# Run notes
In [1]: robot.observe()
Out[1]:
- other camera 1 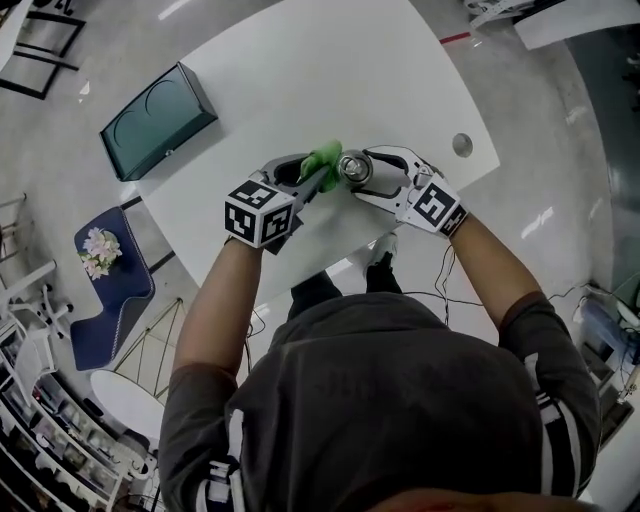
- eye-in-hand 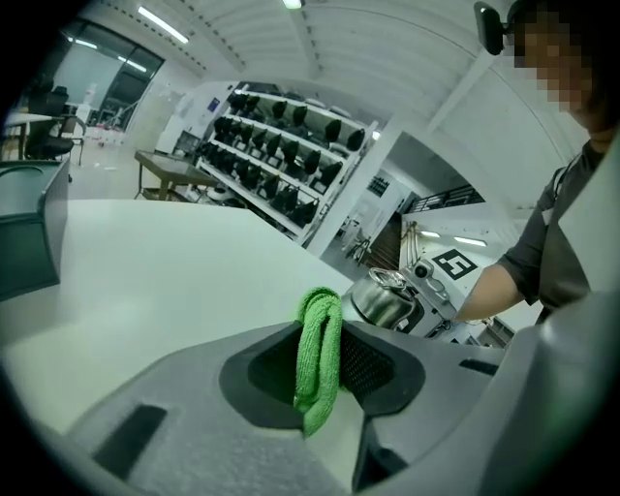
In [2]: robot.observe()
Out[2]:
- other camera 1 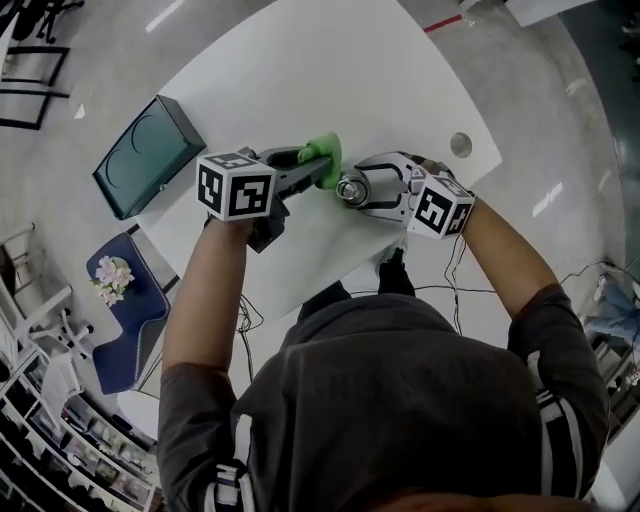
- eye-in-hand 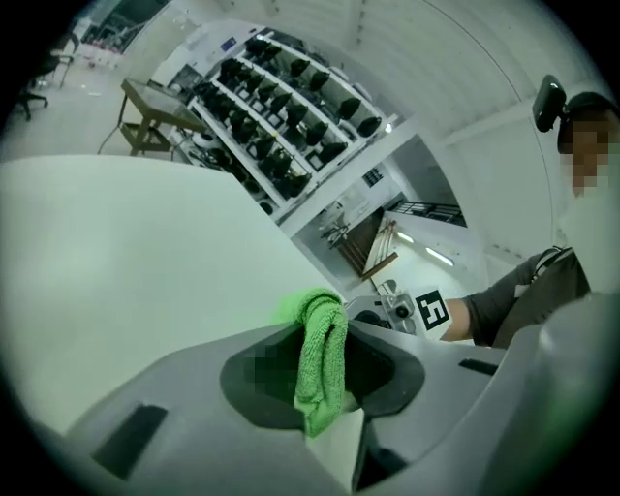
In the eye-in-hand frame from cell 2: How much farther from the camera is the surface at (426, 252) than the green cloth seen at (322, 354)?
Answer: Depth difference is 4.29 m.
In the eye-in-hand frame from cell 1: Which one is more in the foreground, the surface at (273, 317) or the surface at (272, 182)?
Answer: I'd say the surface at (273, 317).
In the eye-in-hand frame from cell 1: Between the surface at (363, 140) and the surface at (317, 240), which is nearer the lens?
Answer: The surface at (363, 140) sits closer.
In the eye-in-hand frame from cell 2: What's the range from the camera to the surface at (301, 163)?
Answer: 1.23 m or so.
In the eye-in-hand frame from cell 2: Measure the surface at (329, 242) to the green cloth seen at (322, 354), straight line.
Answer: ~3.49 m
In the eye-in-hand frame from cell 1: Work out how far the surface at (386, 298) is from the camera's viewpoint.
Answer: 0.12 m from the camera.
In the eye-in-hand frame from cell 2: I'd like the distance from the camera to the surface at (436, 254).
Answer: Estimated at 3.44 m.
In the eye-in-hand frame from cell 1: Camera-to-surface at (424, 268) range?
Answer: Estimated at 0.18 m.
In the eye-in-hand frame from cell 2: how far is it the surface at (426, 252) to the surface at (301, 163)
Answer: approx 5.17 m
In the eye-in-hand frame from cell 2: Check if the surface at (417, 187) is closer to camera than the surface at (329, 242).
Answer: No.
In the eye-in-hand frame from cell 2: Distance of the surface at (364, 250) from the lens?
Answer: It's about 4.80 m away.
